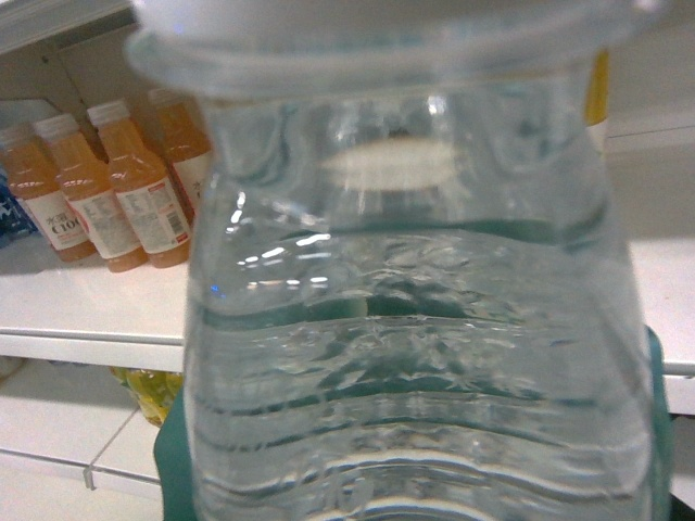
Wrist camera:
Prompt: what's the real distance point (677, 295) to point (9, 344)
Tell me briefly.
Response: The Euclidean distance from point (677, 295) to point (9, 344) measures 68 cm.

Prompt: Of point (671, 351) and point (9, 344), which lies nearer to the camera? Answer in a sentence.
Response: Between point (671, 351) and point (9, 344), the one that comes first in depth is point (671, 351).

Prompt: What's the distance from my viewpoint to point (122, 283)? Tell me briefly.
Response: The range from the camera to point (122, 283) is 55 cm.

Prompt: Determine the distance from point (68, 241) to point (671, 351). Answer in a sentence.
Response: Measured in 3D, the distance from point (68, 241) to point (671, 351) is 73 cm.

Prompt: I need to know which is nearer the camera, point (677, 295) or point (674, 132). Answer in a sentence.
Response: Between point (677, 295) and point (674, 132), the one closer to the camera is point (677, 295).

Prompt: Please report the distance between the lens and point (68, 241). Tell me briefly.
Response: The camera's distance to point (68, 241) comes out to 64 cm.

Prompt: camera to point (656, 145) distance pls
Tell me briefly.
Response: The camera's distance to point (656, 145) comes out to 53 cm.

